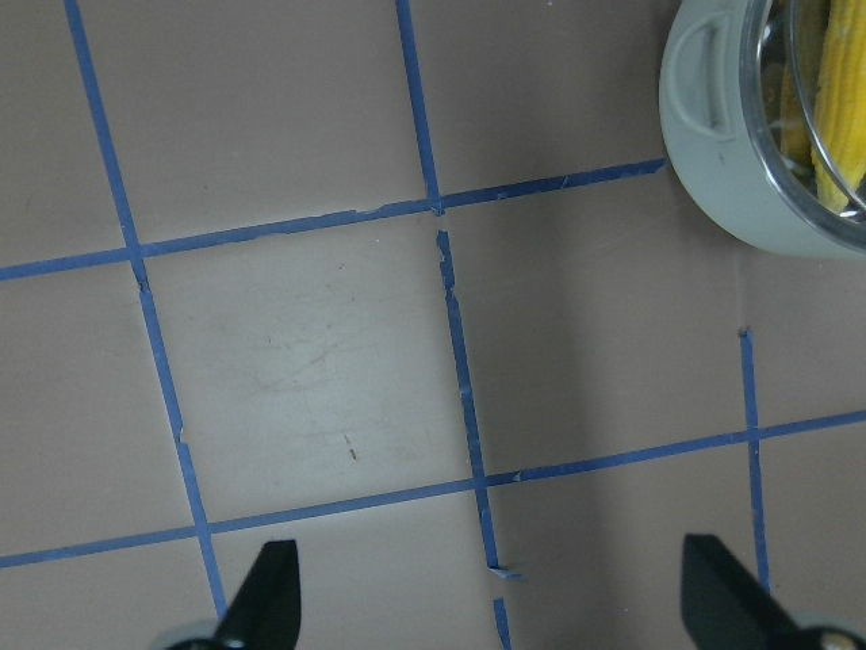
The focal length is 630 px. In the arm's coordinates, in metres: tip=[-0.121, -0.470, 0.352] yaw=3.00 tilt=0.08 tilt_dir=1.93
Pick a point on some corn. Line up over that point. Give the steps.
Corn: pixel (840, 107)
Spot straight below the gripper: (435, 321)
Error right in the image ≈ 0.270 m
Error up in the image ≈ 0.153 m
Image right, in the arm's axes = (cos(yaw), sin(yaw)) = (cos(3.00), sin(3.00)) = (-0.990, 0.141)
Image up, in the arm's axes = (-sin(yaw), cos(yaw)) = (-0.141, -0.990)
Move = error right · image right + error up · image up = 0.270 · (-0.990, 0.141) + 0.153 · (-0.141, -0.990) = (-0.289, -0.113) m
Target = tip + move = (-0.121, -0.470) + (-0.289, -0.113) = (-0.410, -0.583) m
Length of the move = √((-0.289)² + (-0.113)²) = 0.310 m
Lined up to begin with (within 0.02 m)? 0.310 ≥ 0.02, so no
